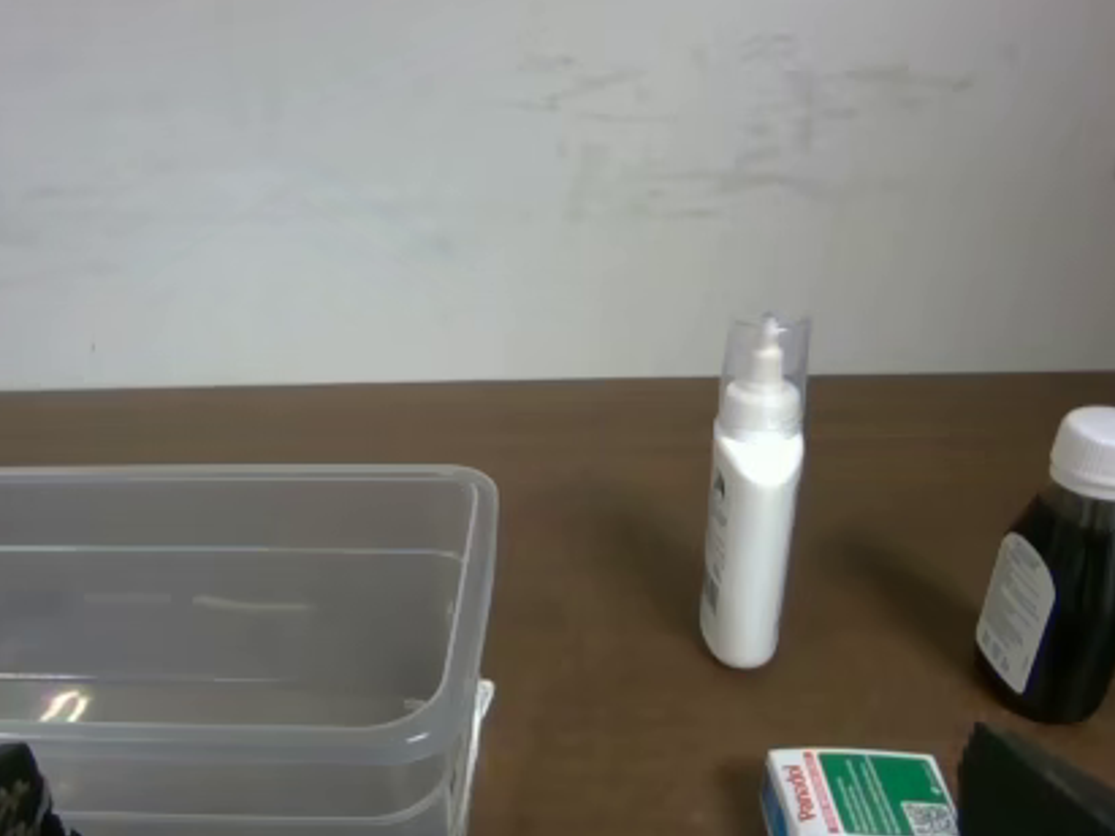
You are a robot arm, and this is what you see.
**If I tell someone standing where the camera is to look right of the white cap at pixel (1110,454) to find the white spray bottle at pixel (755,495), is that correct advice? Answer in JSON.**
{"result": "no"}

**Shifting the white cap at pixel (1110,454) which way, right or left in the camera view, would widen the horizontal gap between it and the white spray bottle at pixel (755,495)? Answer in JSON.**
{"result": "right"}

